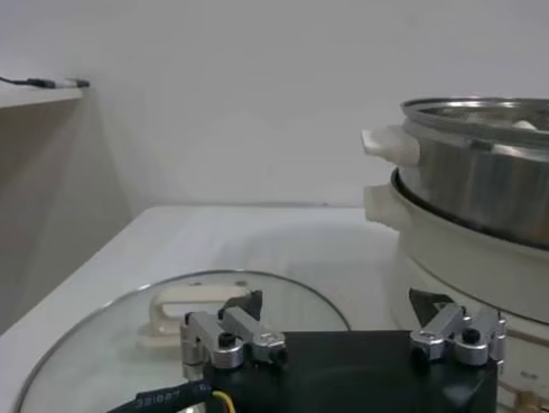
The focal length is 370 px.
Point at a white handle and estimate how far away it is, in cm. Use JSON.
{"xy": [390, 144], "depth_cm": 30.6}
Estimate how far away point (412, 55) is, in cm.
60.6
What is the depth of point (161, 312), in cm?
32.0
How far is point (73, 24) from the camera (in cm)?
58.5
